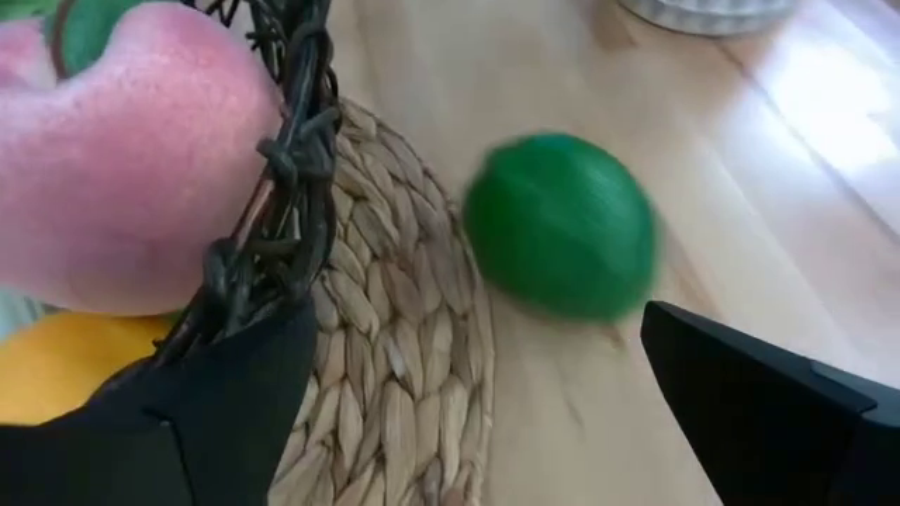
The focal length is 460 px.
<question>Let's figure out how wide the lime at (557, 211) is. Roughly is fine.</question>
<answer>around 8 cm</answer>
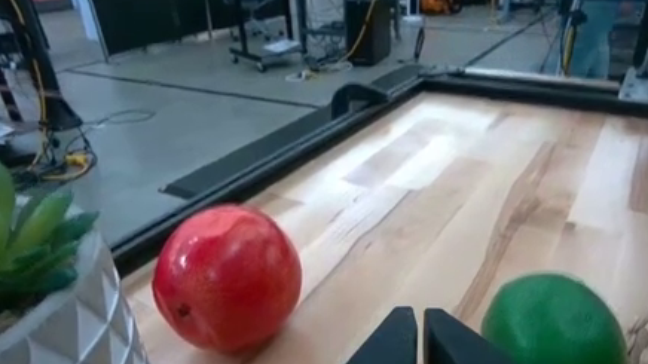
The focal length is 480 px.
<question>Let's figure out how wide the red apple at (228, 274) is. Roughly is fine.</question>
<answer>around 8 cm</answer>
